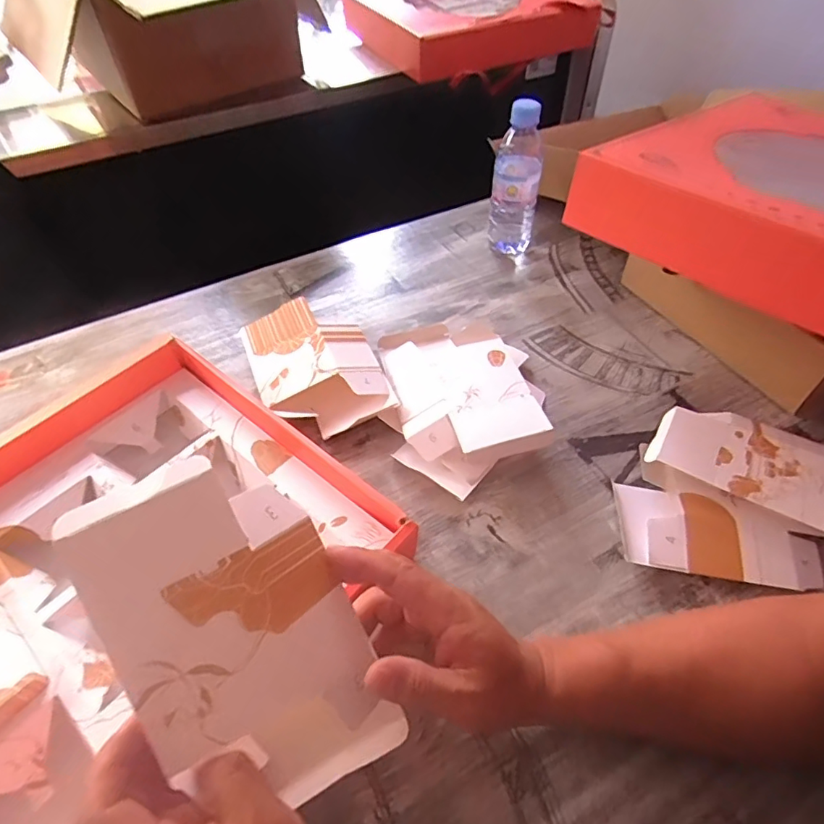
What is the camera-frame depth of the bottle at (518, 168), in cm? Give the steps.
Opposite edges: (529, 98), (503, 255)
Physical size parallel to the image plane ~ 20.4 cm
Apparent size = sqrt((529 - 503)**2 + (255 - 98)**2) = 159 px
Focal length ~ 530 px
Depth = focal length * physical size / apparent size = 530 * 20.4 / 159 = 68.0 cm
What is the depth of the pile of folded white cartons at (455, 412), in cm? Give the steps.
Opposite edges: (466, 326), (465, 499)
Physical size parallel to the image plane ~ 17.8 cm
Apparent size = sqrt((466 - 465)**2 + (499 - 326)**2) = 173 px
Depth = focal length * physical size / apparent size = 530 * 17.8 / 173 = 54.5 cm
